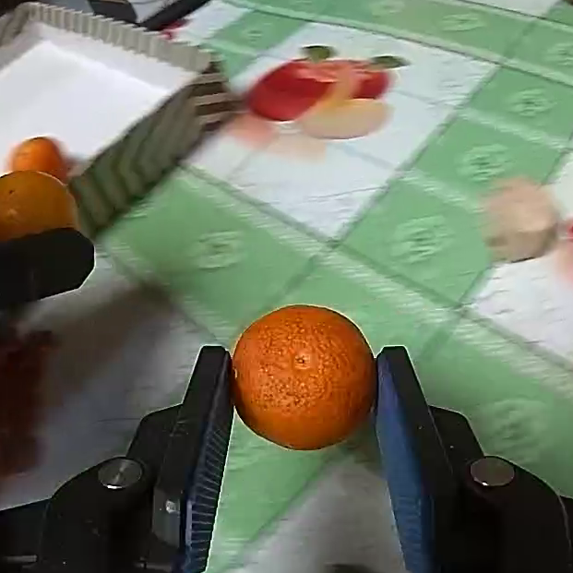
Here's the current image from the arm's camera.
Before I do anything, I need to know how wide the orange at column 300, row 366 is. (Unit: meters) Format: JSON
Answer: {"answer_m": 0.028}
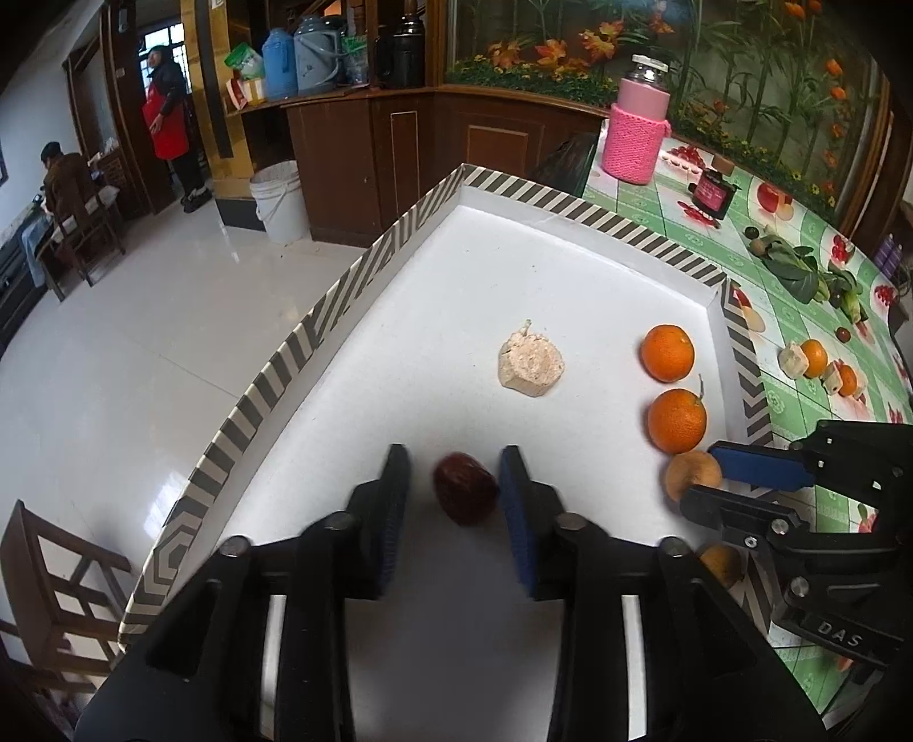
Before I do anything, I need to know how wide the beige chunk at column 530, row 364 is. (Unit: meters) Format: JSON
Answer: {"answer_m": 0.030}
